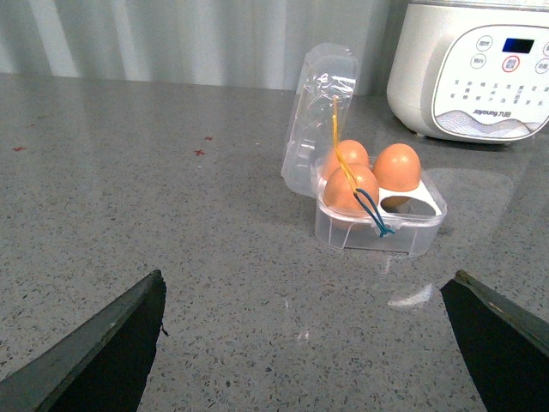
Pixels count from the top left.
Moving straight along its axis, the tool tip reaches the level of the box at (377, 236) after 13.8 centimetres.
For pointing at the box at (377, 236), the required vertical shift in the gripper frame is down.
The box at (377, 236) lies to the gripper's right.
